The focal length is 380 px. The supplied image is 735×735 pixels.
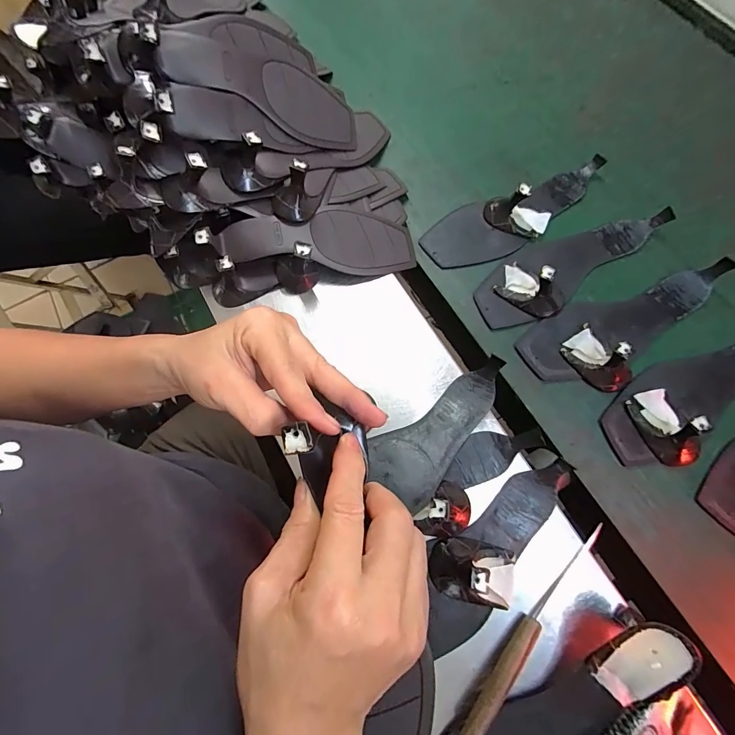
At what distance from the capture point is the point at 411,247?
447 mm

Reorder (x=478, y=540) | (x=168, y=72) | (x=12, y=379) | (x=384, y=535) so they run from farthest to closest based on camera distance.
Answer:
(x=168, y=72) → (x=478, y=540) → (x=12, y=379) → (x=384, y=535)

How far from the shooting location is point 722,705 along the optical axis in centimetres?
32.5

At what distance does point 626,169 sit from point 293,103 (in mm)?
415

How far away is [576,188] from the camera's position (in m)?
0.471

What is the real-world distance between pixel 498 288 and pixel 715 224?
0.261 metres

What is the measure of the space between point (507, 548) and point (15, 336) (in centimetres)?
43.5

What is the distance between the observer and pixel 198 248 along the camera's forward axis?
0.404 m

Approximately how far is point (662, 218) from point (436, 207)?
0.259m

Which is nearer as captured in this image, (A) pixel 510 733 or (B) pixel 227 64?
(A) pixel 510 733

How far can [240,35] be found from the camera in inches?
15.26

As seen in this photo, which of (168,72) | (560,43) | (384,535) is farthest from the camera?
(560,43)

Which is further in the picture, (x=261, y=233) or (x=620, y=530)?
(x=261, y=233)

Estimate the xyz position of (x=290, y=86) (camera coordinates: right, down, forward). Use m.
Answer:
(-0.085, -0.312, 0.423)

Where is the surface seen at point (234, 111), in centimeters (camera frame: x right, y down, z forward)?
(-13.6, -26.2, 38.9)

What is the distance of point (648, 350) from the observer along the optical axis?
0.403 meters

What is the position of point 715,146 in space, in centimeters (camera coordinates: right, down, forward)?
(43.4, -27.6, 47.4)

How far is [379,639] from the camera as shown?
0.158 m

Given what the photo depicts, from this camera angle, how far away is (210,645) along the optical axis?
0.683 feet

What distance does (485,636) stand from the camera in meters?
0.319

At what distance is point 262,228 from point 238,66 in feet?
0.527

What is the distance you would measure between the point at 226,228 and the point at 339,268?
0.129m

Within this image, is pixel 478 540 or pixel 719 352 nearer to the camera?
pixel 478 540
